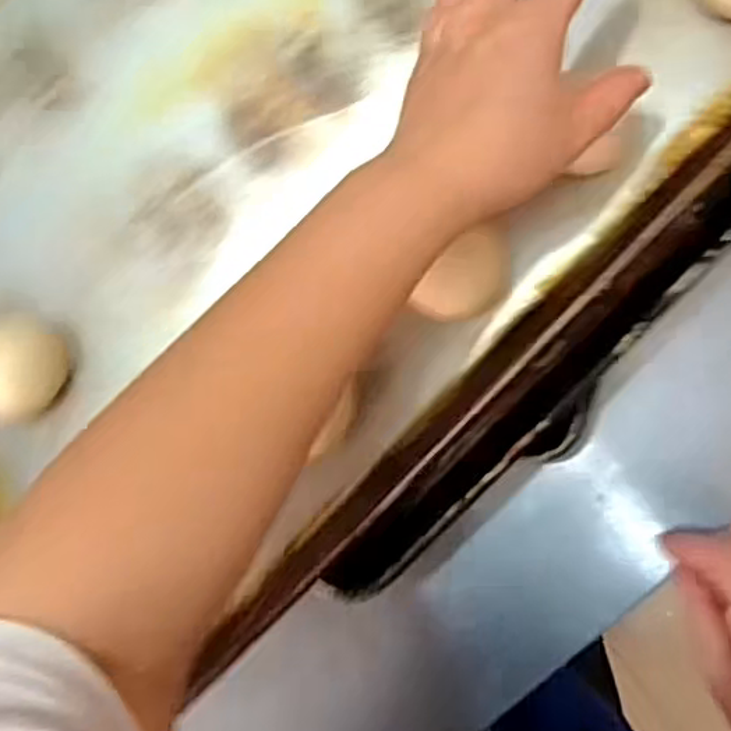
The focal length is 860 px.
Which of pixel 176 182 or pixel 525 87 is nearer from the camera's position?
pixel 525 87

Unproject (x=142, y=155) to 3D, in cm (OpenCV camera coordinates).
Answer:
(-13.0, -12.7, 50.8)

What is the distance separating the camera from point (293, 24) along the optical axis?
1.592 feet

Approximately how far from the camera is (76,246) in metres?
0.52

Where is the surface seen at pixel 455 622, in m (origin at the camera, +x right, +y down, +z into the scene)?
(0.062, 0.162, 0.592)

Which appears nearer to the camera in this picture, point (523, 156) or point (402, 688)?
point (523, 156)

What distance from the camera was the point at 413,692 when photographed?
0.60 m

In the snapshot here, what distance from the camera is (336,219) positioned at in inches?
13.87

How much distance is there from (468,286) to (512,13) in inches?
6.16

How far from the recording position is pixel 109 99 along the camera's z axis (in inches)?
20.00

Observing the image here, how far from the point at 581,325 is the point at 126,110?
0.30 metres

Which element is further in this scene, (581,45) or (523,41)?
(581,45)

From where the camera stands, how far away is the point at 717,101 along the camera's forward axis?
17.12 inches

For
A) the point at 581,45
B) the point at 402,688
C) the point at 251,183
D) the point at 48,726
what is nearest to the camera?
the point at 48,726

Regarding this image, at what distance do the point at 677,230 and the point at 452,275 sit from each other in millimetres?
152

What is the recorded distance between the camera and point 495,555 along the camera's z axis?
0.58 m

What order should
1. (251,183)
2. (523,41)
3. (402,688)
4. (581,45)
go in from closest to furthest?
(523,41) < (581,45) < (251,183) < (402,688)

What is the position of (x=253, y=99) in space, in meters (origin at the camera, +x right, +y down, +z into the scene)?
(-0.065, -0.159, 0.497)

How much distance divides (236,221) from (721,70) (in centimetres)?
29.2

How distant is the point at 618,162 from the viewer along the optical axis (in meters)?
0.46

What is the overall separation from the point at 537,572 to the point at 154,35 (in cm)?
41.3

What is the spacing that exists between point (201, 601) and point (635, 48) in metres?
0.36

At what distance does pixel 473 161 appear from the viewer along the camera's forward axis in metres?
0.35
